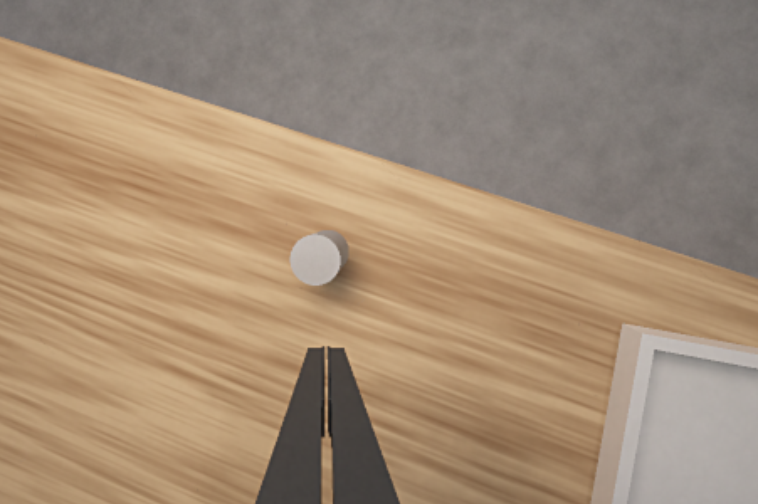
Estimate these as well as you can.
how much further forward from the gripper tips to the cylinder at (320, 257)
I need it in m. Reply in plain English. Counting only the direction the gripper points, the cylinder at (320, 257) is ahead of the jaw tips by 0.093 m.
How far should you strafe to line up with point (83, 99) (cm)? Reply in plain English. I need to move sideways to line up with point (83, 99), and the move is 15.8 cm to the left.
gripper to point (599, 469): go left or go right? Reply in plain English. With the gripper as reference, point (599, 469) sits to the right.
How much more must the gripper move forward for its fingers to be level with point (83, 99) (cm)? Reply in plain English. The approach-axis offset between the TCP and point (83, 99) is 18.5 cm.
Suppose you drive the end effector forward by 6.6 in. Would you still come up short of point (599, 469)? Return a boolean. False
